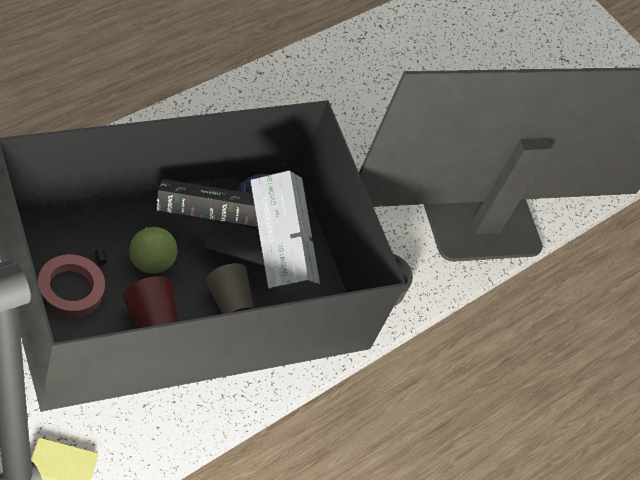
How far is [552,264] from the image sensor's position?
12.661 ft

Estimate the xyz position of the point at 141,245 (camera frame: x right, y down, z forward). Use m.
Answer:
(-0.310, 0.010, 2.435)

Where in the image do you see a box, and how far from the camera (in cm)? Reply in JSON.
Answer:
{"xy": [207, 202], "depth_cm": 246.9}

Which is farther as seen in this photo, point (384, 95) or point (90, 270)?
point (384, 95)

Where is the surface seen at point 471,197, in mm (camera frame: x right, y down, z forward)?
(287, -80, 2651)

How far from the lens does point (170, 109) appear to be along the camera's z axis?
2719mm

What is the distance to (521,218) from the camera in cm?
276.9

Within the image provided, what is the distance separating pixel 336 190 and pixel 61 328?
0.553 meters

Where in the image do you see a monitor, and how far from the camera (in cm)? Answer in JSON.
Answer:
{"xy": [503, 150], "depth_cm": 253.8}

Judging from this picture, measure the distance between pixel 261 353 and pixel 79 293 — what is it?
13.29 inches

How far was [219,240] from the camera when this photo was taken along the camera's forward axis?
8.258 feet

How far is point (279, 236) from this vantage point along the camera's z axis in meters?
2.376

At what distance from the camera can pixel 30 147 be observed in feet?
7.726

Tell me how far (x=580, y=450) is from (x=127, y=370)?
1629mm

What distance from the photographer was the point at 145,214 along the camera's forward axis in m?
2.563

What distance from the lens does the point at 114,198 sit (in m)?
2.566

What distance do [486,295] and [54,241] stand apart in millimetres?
1565

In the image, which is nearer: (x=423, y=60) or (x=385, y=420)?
(x=423, y=60)

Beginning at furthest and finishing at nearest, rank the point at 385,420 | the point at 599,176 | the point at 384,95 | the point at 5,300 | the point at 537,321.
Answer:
the point at 537,321 → the point at 385,420 → the point at 384,95 → the point at 599,176 → the point at 5,300
